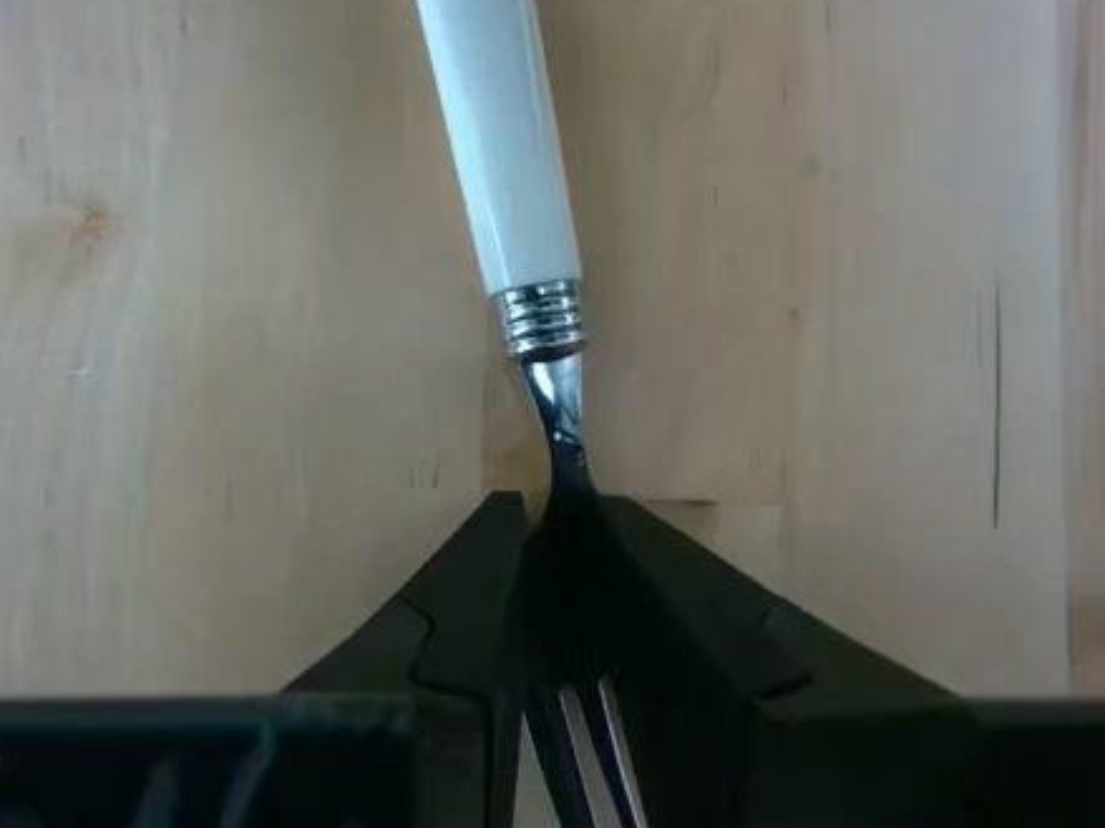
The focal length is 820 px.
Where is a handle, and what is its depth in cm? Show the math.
Pixel: (494, 152)
Edges: (443, 112), (549, 90)
Size in the image = sqrt((549 - 443)^2 + (112 - 90)^2) = 108 px
Actual size: about 1.2 cm
Depth = focal length * actual size / size in the image = 820 * 1.2 / 108 = 9.1 cm
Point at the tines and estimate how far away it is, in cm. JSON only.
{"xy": [562, 731], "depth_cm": 9.0}
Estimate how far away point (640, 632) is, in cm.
8.4
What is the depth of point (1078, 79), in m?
0.11
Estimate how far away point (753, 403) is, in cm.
9.4
